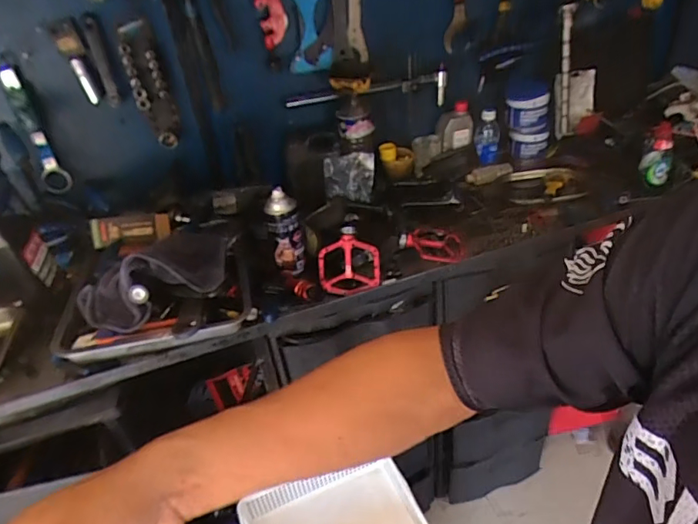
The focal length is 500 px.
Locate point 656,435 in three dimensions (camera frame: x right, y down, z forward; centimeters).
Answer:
(15.1, 8.5, 24.5)

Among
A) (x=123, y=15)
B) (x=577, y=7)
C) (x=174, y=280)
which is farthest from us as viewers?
(x=577, y=7)

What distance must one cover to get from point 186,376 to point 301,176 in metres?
0.68

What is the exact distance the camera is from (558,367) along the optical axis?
0.996 ft

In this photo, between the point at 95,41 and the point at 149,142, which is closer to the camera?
the point at 95,41

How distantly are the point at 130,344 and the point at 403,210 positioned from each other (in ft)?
2.00

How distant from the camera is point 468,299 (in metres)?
1.04

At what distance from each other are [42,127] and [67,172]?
9.5 cm

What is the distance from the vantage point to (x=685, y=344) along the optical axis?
0.23 m

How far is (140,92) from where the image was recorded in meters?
0.98

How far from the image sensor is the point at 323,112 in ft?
3.70

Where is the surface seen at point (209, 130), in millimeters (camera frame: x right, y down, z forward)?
(-300, -282, 1070)

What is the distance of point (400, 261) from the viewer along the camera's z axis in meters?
0.97

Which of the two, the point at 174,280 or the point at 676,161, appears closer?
the point at 174,280

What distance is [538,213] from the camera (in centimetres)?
106.7

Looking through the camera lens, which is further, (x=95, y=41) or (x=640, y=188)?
(x=640, y=188)

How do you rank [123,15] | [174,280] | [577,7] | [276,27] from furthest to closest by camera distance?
[577,7], [276,27], [123,15], [174,280]

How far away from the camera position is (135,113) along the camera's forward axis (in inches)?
39.30

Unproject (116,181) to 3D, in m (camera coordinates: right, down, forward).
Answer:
(-0.488, -0.169, 1.046)

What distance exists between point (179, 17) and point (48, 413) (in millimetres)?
771

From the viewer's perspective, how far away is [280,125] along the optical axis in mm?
1134

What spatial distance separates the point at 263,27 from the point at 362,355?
2.838 feet

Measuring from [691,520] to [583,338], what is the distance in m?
0.10
